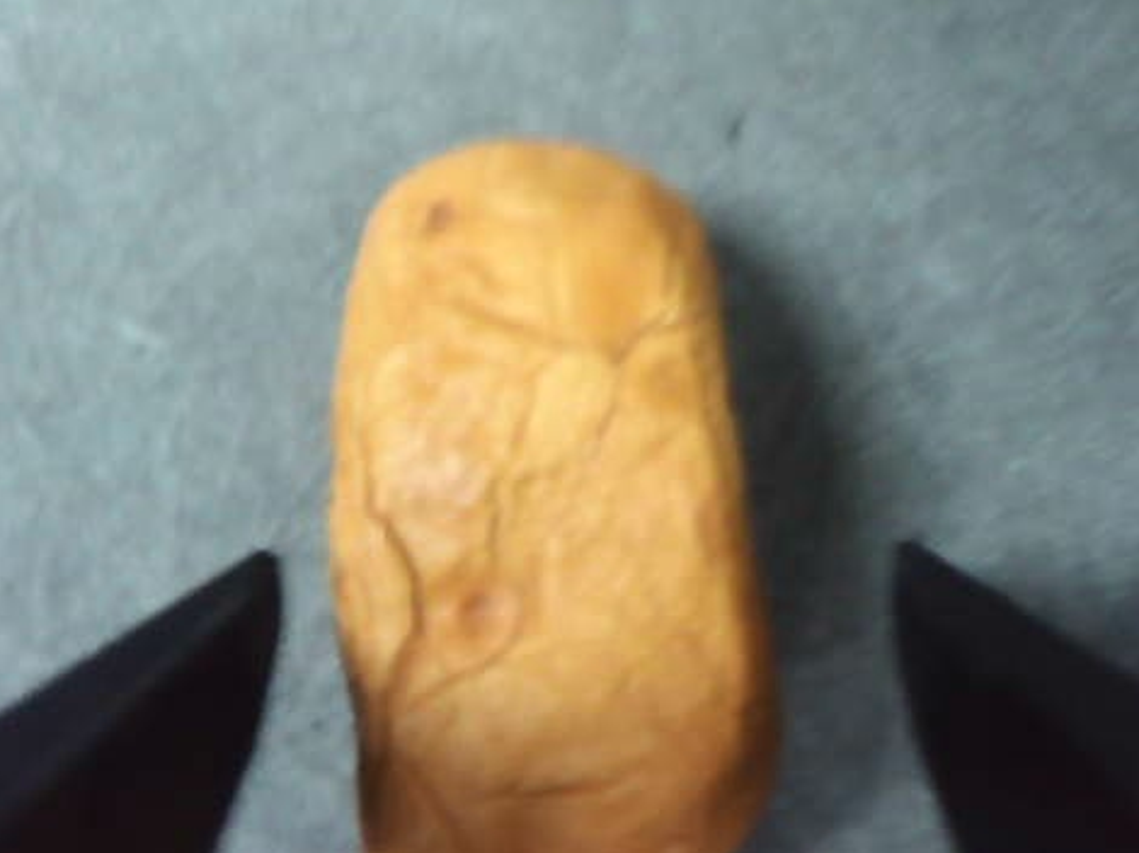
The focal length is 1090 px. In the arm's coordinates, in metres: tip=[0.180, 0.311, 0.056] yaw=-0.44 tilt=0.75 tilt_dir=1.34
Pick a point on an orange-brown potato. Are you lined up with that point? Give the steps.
Orange-brown potato: at (553, 616)
Where the gripper would land if it went straight down: (590, 583)
Gap right in the image ≈ -0.001 m
Gap up in the image ≈ -0.005 m
Image right, in the arm's axes = (cos(yaw), sin(yaw)) = (cos(-0.44), sin(-0.44)) = (0.905, -0.426)
Image up, in the arm's axes = (-sin(yaw), cos(yaw)) = (0.426, 0.905)
Move = gap right × image right + gap up × image up = -0.001 × (0.905, -0.426) + (-0.005) × (0.426, 0.905) = (-0.003, -0.004) m
New position = tip + move = (0.180, 0.311) + (-0.003, -0.004) = (0.177, 0.307) m
Distance to move = √((-0.003)² + (-0.004)²) = 0.005 m
Lined up (within 0.02 m)? 0.005 < 0.02, so yes
